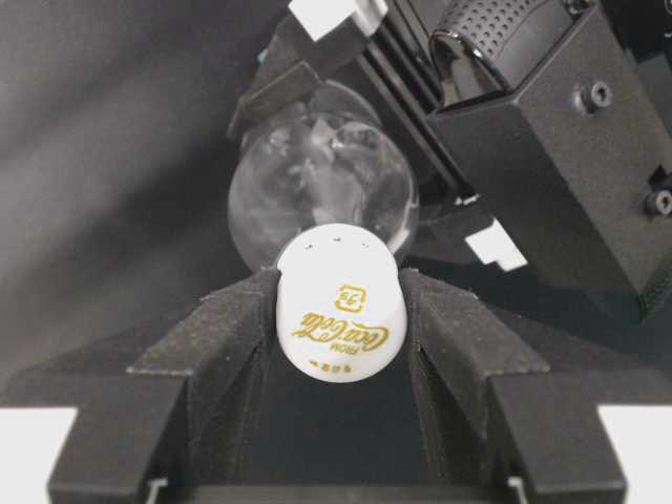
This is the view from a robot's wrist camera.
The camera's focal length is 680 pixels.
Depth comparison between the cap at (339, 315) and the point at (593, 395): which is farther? My answer is the cap at (339, 315).
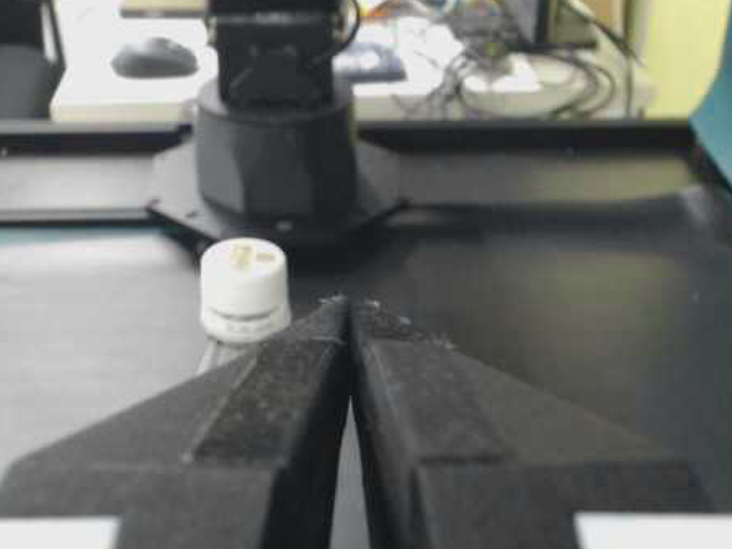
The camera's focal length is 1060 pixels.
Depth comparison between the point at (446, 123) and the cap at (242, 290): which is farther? My answer is the point at (446, 123).
